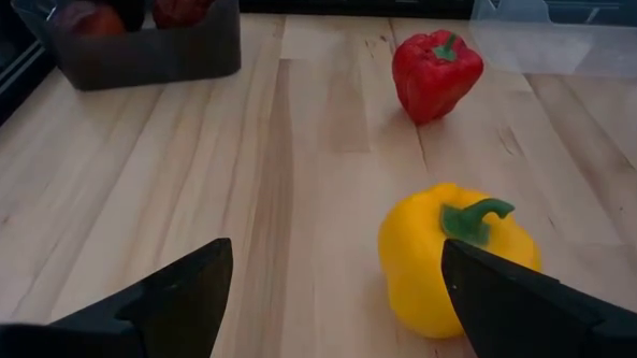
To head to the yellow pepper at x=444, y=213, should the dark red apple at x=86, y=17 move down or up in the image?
down

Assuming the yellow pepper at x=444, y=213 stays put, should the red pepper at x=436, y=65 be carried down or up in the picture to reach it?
down

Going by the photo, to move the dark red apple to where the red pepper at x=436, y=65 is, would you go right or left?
right

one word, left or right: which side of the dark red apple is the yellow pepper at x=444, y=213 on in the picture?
right

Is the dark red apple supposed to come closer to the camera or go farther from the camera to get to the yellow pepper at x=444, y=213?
closer

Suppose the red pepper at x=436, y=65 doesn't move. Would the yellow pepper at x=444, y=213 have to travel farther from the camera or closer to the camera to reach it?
farther

